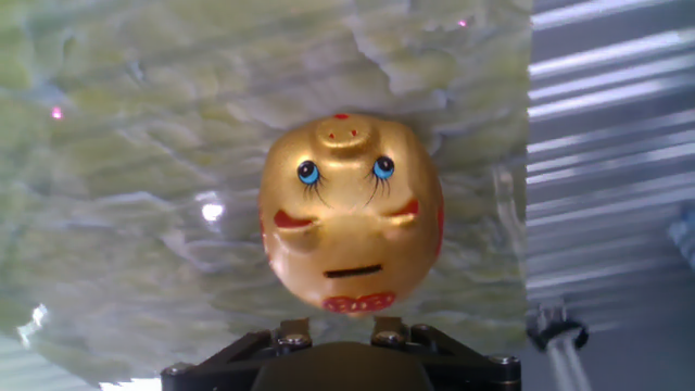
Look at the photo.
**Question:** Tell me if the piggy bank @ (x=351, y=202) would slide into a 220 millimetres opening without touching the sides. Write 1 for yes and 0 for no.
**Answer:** 1

